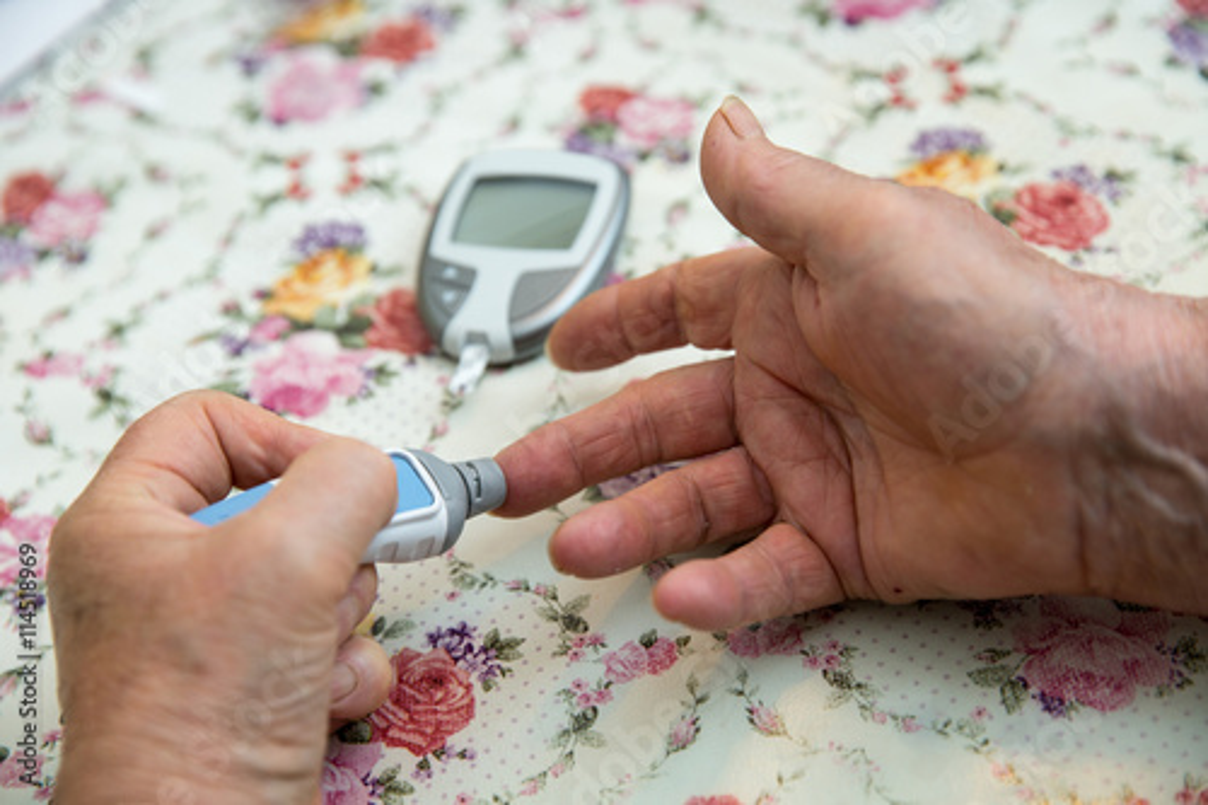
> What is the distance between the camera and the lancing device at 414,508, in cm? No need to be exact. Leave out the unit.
44
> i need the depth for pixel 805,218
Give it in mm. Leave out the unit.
453
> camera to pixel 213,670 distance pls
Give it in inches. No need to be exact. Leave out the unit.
16
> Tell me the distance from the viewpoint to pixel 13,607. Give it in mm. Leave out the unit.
503
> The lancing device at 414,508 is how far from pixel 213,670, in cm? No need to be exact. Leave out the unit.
7
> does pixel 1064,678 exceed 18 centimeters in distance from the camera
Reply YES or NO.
YES
